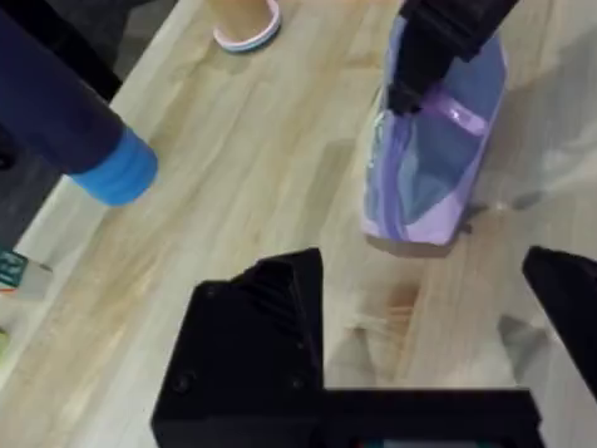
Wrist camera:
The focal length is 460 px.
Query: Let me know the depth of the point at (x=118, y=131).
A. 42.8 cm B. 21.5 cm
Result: A
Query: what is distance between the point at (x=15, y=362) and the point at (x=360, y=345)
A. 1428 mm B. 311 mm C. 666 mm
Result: B
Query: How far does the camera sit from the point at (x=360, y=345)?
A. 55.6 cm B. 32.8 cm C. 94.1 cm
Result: B
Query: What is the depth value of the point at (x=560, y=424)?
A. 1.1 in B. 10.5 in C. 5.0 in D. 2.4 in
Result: B
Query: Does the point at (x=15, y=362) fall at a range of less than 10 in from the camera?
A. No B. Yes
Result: A
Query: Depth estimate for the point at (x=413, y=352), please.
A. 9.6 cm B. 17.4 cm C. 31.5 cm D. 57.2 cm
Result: C
